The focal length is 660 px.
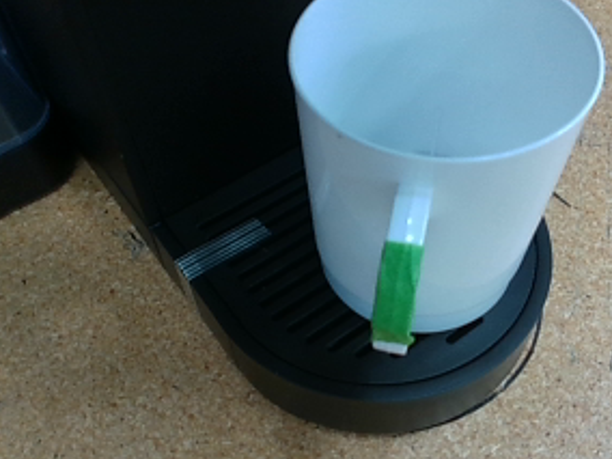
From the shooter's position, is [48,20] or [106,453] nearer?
[48,20]

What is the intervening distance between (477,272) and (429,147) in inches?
2.65

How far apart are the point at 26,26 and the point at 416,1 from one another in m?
0.13

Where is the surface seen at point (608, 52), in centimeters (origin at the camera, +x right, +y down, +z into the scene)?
(14.5, -8.5, 31.6)

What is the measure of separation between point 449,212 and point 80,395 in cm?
14.8

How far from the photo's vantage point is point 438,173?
0.14 m

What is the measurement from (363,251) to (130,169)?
84 millimetres

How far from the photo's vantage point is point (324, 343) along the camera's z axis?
20.1 cm

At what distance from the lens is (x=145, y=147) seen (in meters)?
0.21

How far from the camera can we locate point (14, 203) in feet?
0.90

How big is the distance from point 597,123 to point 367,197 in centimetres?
18.4

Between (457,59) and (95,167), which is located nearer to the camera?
(457,59)

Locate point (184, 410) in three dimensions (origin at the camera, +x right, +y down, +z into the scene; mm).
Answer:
(-41, 60, 221)

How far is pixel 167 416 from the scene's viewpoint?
0.724 feet

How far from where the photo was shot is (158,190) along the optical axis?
0.22 metres

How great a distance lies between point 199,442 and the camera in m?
0.21

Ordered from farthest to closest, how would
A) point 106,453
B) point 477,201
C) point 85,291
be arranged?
point 85,291, point 106,453, point 477,201

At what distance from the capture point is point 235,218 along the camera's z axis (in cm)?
23.1

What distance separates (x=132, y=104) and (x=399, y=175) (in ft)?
0.30

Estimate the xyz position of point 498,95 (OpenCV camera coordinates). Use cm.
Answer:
(5.7, -4.0, 19.6)

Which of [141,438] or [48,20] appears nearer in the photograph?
[48,20]

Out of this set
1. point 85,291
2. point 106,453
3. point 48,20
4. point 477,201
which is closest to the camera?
point 477,201

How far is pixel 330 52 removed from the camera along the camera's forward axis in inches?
7.22
